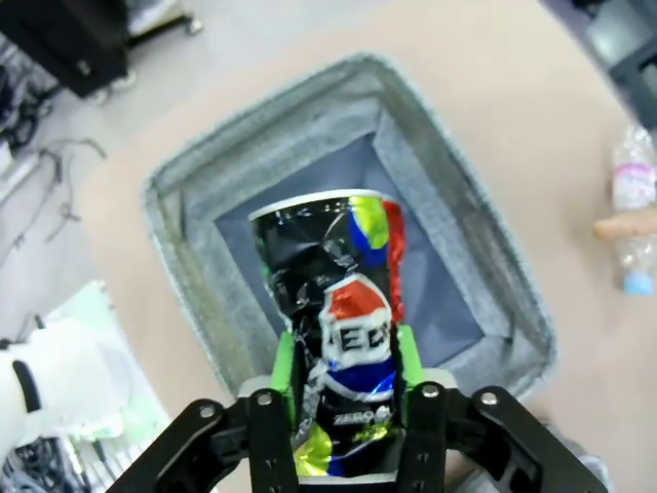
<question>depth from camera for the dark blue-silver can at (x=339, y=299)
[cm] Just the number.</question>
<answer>12.3</answer>
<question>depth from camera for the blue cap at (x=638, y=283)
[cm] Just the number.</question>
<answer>26.9</answer>
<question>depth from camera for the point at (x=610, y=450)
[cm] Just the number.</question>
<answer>28.0</answer>
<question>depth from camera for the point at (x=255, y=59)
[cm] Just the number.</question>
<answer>133.1</answer>
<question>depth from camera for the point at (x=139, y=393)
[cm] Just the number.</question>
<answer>45.8</answer>
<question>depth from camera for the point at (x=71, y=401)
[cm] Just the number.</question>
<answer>35.0</answer>
